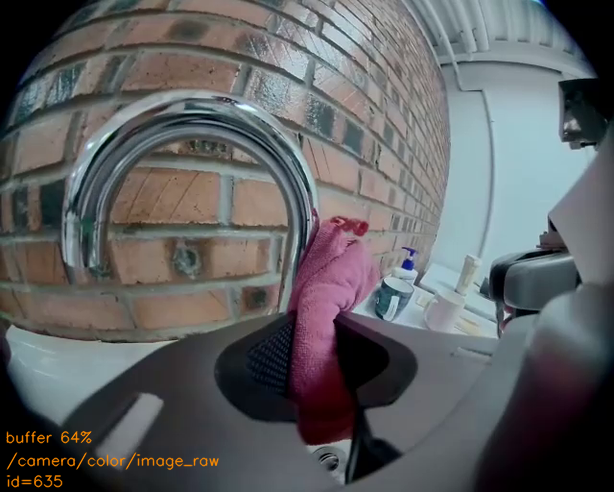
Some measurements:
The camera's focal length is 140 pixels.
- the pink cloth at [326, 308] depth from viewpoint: 0.089 m.
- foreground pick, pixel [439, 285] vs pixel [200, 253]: Pixel [200, 253].
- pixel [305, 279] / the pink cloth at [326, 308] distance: 0.026 m.
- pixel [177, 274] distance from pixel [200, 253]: 0.034 m.
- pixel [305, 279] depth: 0.102 m.
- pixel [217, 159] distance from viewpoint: 0.109 m.
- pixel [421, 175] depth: 0.411 m.
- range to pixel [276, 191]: 0.155 m.
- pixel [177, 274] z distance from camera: 0.115 m.
